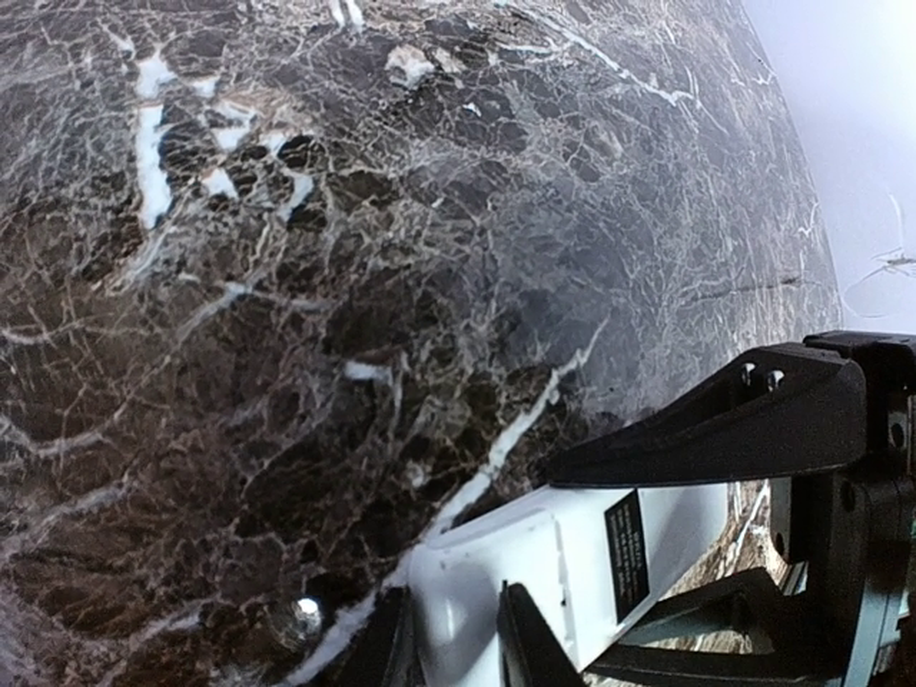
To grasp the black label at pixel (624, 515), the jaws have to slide right.
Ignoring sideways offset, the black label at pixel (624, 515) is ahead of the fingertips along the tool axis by 0.03 meters.
